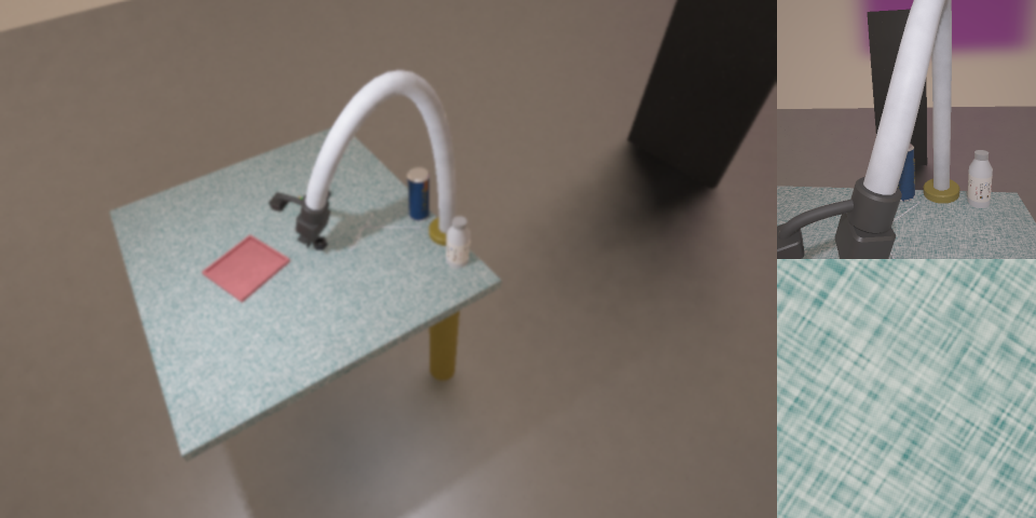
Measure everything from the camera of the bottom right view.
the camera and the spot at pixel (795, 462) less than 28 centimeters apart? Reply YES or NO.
YES
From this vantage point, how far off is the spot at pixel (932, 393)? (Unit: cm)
roughly 13.0 centimeters
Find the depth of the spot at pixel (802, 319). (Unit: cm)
roughly 12.8 centimeters
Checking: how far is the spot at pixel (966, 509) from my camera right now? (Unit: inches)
roughly 5.2 inches
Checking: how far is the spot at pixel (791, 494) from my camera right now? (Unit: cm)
roughly 13.1 centimeters
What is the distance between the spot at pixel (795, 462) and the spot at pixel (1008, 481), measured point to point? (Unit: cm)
roughly 5.0 centimeters
